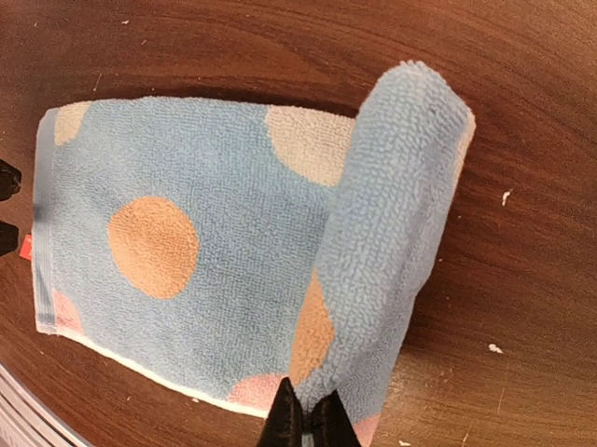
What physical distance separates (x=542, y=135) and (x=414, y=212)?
0.320 ft

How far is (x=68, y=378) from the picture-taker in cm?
15.5

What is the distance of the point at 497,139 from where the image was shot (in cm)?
11.7

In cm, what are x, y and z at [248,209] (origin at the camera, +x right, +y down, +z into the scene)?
(-2.0, -0.5, 11.6)

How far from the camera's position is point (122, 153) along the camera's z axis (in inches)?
4.81

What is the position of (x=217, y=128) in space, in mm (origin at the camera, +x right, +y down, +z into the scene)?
(-33, -35, 115)

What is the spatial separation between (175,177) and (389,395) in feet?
0.434

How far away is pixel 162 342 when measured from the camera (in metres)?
0.123

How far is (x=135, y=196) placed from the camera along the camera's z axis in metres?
0.123

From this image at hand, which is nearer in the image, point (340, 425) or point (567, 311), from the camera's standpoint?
point (340, 425)

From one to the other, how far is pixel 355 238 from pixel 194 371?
9.6cm

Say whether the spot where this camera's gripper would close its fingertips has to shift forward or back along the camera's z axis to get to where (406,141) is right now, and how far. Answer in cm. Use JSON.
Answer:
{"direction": "back", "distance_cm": 1.9}

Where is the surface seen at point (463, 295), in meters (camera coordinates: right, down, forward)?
(0.068, 0.032, 0.120)

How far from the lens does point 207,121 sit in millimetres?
115

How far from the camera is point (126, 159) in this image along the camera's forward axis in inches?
4.81

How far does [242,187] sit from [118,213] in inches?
2.39

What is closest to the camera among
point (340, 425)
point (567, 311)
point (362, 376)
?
point (340, 425)

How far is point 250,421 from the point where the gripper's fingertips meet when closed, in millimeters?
69

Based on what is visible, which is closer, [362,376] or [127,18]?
[362,376]

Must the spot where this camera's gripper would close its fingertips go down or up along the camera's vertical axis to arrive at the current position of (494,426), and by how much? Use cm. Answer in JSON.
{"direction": "down", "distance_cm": 5.1}

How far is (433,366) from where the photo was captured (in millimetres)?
123

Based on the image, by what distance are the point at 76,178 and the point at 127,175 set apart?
0.036m

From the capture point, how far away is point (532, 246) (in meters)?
0.115

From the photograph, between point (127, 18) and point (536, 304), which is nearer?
point (536, 304)

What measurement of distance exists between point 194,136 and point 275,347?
0.088 metres

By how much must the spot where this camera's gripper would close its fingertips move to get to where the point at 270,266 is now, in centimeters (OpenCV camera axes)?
(-1.4, -3.8, 2.4)

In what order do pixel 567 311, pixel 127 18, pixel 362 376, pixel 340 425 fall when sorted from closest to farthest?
pixel 340 425 < pixel 362 376 < pixel 567 311 < pixel 127 18
